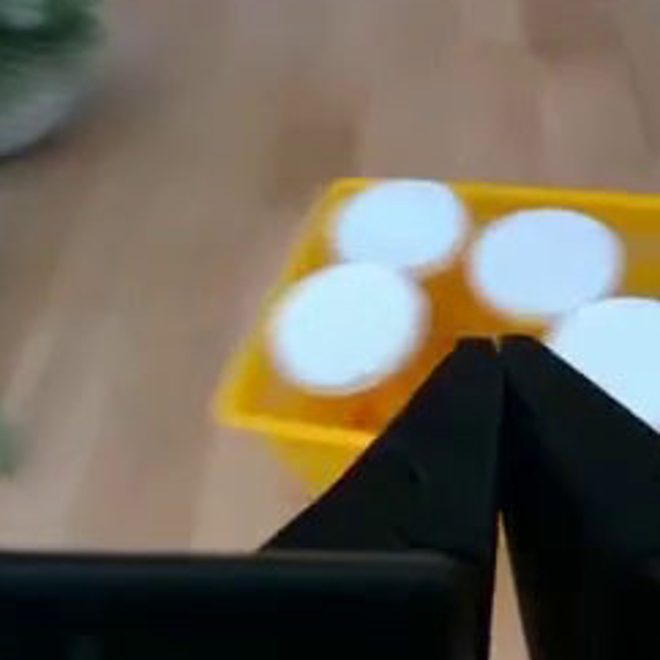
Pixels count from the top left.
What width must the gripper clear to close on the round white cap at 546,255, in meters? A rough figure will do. It measures about 0.05 m.
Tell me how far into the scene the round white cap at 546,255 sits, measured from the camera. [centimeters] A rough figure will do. That's 27 cm.
